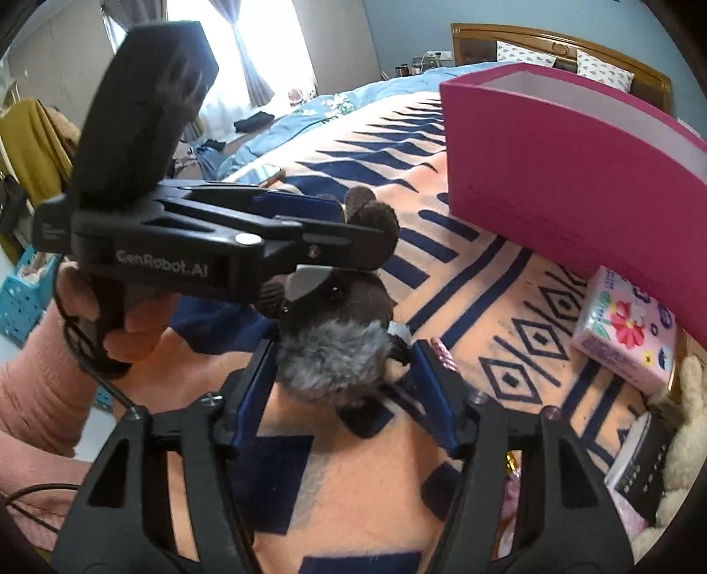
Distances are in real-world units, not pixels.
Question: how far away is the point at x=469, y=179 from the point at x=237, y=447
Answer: I'd say 19.0 cm.

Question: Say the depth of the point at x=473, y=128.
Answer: Its depth is about 13.1 cm.

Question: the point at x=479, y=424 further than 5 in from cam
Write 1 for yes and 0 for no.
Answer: 0

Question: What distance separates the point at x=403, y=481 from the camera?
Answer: Estimated at 9.4 cm.

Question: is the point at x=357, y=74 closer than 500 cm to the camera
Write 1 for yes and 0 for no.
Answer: 1

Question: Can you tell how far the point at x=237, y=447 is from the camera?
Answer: The depth is 5.8 cm.

